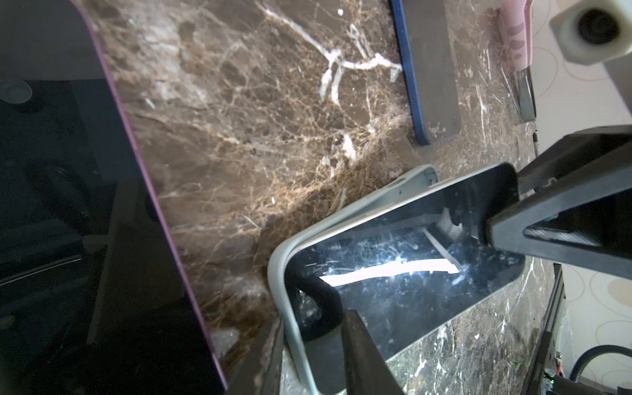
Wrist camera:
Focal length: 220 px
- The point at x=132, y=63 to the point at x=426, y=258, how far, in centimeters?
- 14.7 centimetres
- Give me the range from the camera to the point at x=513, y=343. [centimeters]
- 28.7 centimetres
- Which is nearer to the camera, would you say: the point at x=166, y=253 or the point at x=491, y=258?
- the point at x=166, y=253
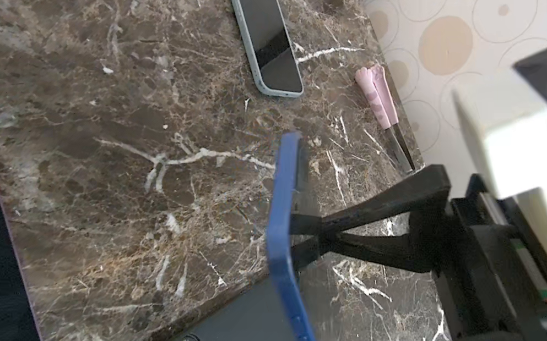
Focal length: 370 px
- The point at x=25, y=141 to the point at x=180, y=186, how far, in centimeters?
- 10.4 centimetres
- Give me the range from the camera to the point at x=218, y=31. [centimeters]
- 40.0 centimetres
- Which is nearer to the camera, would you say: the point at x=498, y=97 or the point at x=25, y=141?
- the point at x=498, y=97
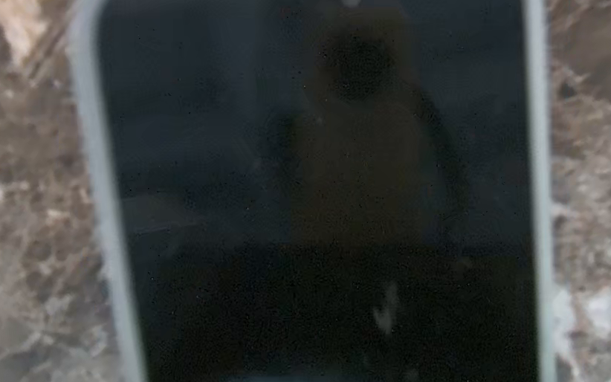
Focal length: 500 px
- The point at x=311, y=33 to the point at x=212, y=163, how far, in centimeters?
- 2.7 centimetres
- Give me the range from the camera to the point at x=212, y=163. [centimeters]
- 8.7 centimetres
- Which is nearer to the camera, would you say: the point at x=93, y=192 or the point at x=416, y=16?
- the point at x=416, y=16
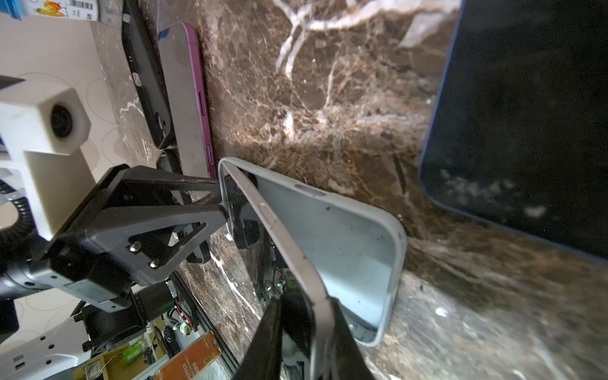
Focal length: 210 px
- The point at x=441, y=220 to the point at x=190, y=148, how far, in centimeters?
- 21.7 centimetres
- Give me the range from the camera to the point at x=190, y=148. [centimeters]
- 21.3 centimetres
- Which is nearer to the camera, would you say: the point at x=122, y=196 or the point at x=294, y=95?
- the point at x=294, y=95
